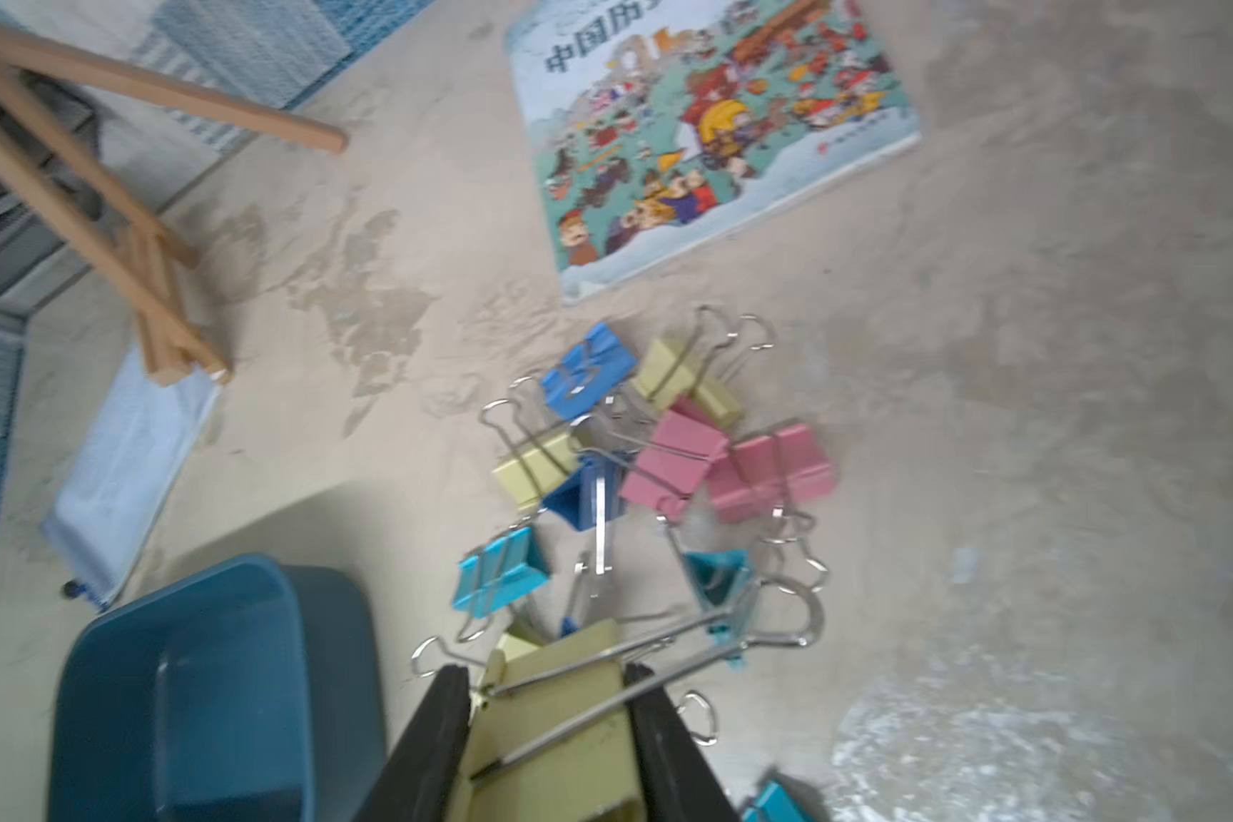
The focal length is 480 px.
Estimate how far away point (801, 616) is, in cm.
21.9
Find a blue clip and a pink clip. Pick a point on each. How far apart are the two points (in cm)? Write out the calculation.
Blue clip: pixel (594, 367), depth ~ 26.8 cm
Pink clip: pixel (742, 483), depth ~ 21.9 cm
Gap in the image plane ~ 8.3 cm
Depth gap = 26.8 - 21.9 = 4.9 cm
Distance = sqrt(gap in the image plane**2 + depth gap**2) = sqrt(8.3**2 + 4.9**2) = 9.6 cm
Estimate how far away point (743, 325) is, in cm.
25.5
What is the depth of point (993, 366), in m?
0.207
